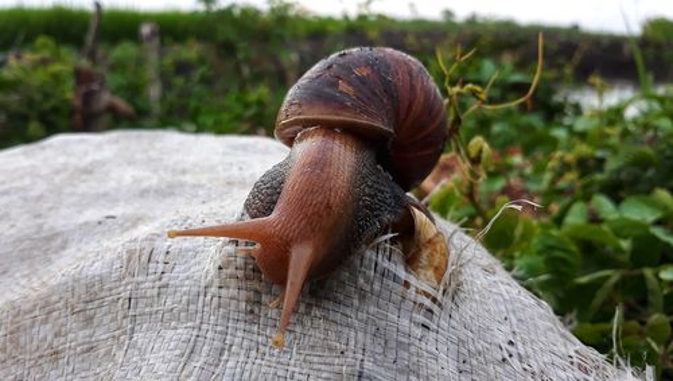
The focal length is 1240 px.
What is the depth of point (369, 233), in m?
0.520
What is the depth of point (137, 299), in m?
0.538
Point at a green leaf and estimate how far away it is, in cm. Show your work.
Pixel: (591, 234)
Opposite edges: (563, 228), (619, 243)
Span in pixels = √((619 - 563)² + (243 - 228)²) = 58 px
Real span ≈ 3.5 cm
Distance = focal length · real span / span in pixels = 1240 · 3.5 / 58 = 74.8 cm
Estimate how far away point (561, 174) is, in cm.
100.6
